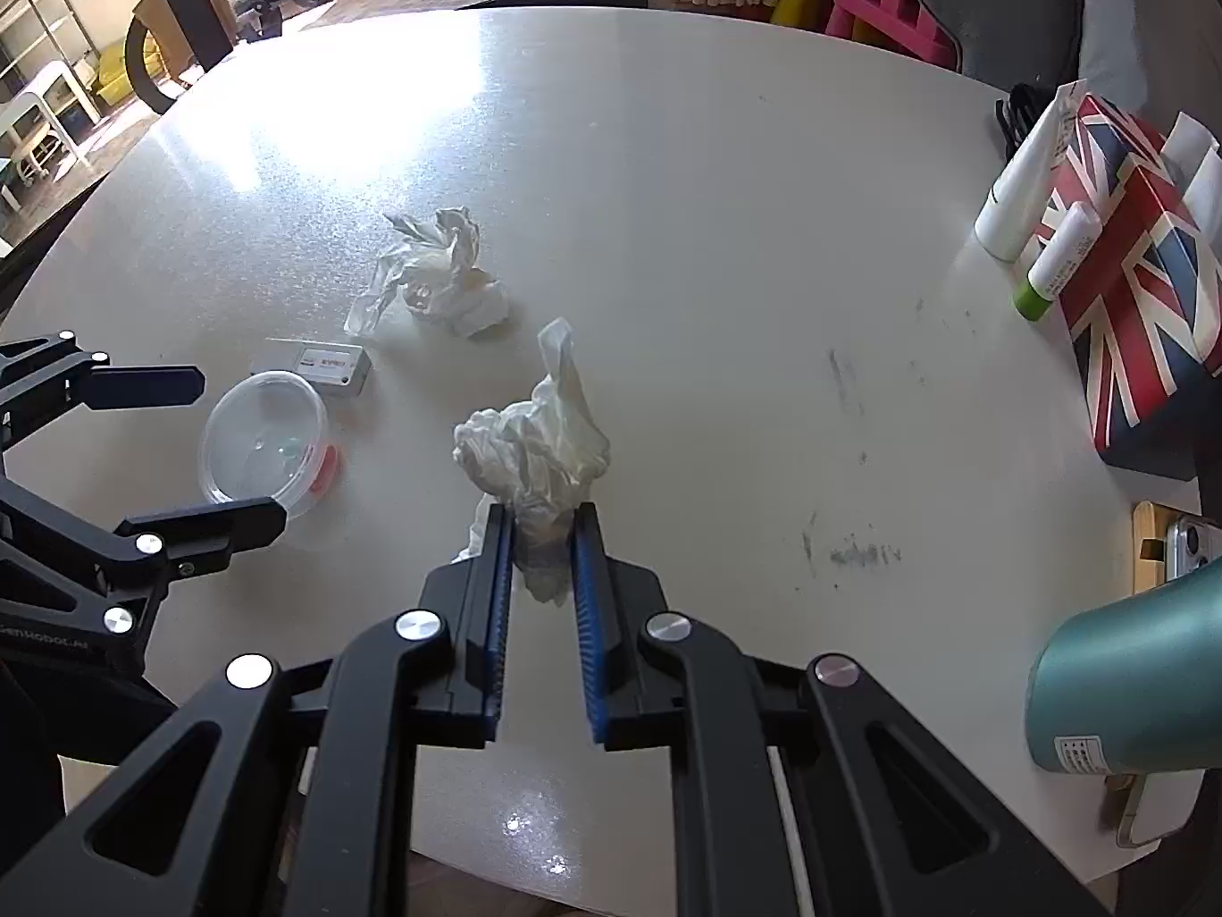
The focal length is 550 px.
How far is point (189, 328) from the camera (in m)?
0.26
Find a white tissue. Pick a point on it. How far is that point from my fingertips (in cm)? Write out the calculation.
Where the fingertips would meet: pixel (541, 539), depth ≈ 12.9 cm
White tissue: pixel (538, 455), depth ≈ 11.5 cm
Forward = object depth − fingertip depth = 11.5 − 12.9 = -1.4 cm
Right of the fingertips ≈ -0.1 cm
Down from the fingertips ≈ -2.2 cm
Straight-line distance = √(forward² + right² + down²) = √((-1.4)² + (-0.1)² + (-2.2)²) = 2.6 cm
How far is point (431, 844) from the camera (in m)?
0.13
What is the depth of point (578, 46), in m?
0.34
